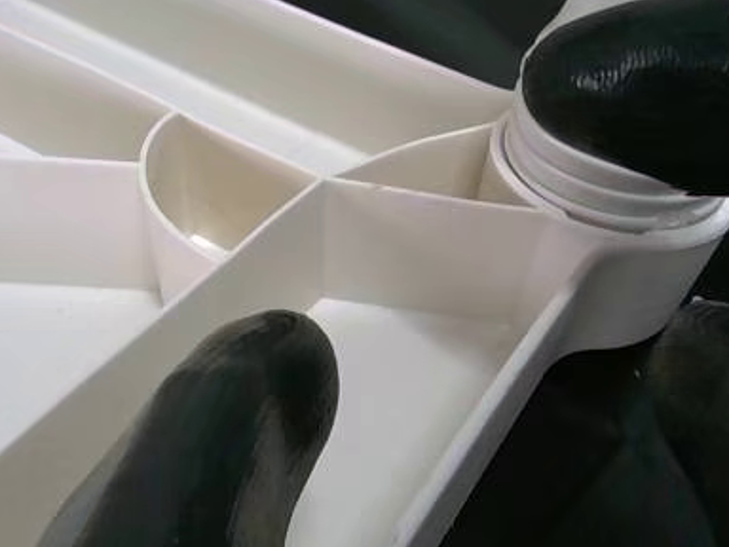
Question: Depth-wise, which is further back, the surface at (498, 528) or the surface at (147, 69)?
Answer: Looks like the surface at (147, 69).

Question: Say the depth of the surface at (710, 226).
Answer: The depth is 15.2 centimeters.

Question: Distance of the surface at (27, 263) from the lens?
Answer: Somewhere near 17.0 centimeters.

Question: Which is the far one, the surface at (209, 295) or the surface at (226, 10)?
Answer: The surface at (226, 10) is the more distant one.

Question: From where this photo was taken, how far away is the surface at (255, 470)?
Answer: Estimated at 6.9 centimeters.

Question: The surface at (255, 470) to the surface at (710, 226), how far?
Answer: Straight line: 11.9 centimeters.

